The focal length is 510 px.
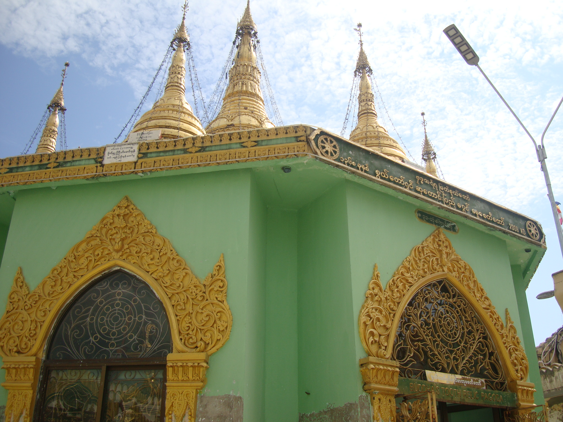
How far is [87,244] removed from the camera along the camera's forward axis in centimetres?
660

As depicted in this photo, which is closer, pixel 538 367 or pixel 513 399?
pixel 513 399

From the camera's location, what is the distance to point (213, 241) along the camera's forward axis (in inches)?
247

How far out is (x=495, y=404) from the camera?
697 cm

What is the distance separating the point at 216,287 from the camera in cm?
596

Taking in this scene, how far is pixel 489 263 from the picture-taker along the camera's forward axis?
809 cm

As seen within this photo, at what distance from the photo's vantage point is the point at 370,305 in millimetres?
6270

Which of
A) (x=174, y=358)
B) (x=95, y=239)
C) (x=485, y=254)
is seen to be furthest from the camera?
(x=485, y=254)

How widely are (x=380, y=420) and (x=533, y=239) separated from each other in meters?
4.67

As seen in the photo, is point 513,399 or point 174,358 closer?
point 174,358

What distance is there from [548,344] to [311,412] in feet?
23.8

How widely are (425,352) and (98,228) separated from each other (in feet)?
15.2

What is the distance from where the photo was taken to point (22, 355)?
605cm

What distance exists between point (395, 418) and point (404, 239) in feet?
8.04

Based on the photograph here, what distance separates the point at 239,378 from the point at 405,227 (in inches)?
129

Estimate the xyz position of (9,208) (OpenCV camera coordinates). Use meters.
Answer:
(-4.08, -0.04, 7.59)

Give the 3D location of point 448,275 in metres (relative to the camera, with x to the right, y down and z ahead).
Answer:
(2.43, 0.93, 7.37)

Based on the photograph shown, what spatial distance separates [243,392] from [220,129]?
19.1 feet

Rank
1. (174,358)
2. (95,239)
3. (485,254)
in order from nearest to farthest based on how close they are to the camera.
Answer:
1. (174,358)
2. (95,239)
3. (485,254)

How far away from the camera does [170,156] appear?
21.8 feet

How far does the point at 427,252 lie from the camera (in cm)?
730

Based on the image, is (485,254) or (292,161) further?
(485,254)

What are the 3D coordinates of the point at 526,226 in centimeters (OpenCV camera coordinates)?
(415, 26, 858)
